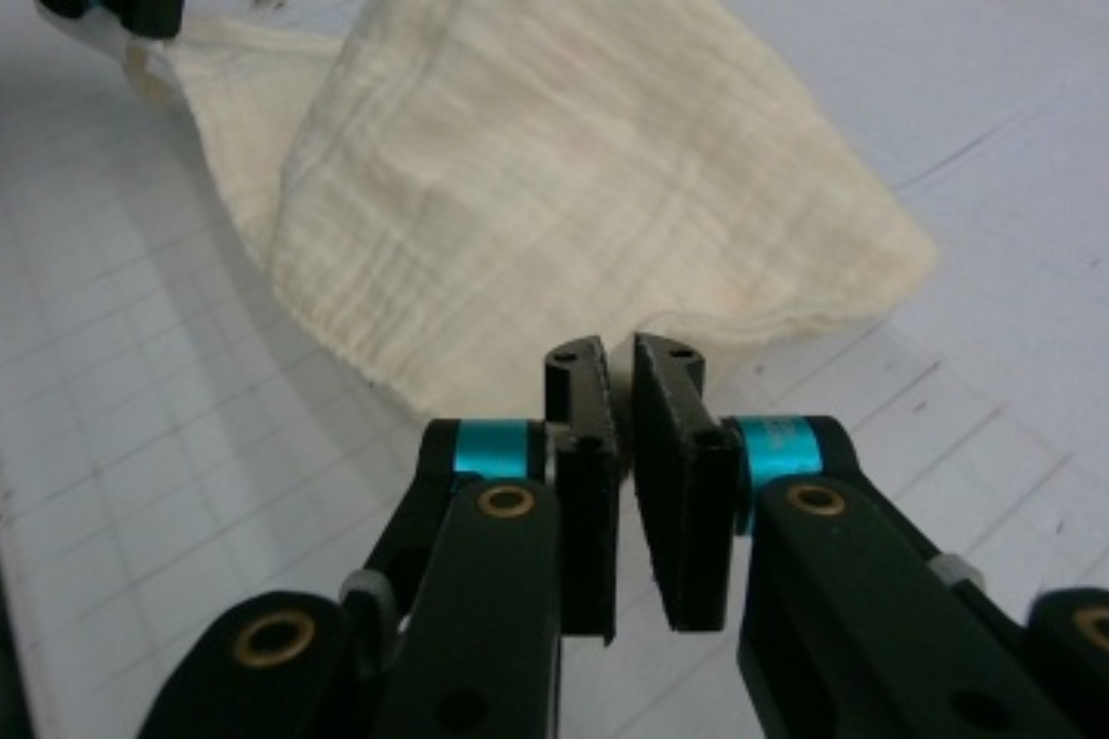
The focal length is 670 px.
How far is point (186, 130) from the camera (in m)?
0.280
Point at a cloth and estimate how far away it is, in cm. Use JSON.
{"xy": [722, 229], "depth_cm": 18.9}
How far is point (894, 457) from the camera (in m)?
0.176
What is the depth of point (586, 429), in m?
0.081
